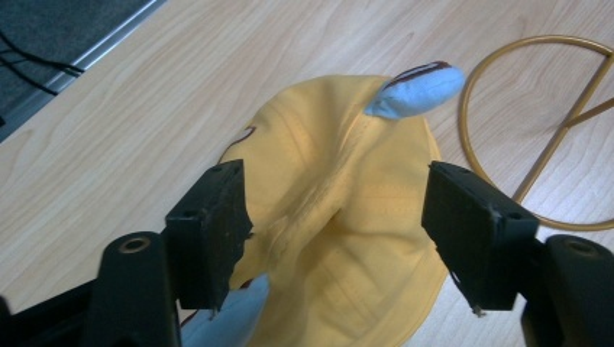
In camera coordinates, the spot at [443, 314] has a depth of 0.222 m.
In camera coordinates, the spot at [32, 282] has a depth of 0.247 m.
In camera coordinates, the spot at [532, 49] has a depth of 0.261 m.
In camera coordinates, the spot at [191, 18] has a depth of 0.290 m.
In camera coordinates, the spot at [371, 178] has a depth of 0.152 m.
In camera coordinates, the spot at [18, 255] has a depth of 0.252 m.
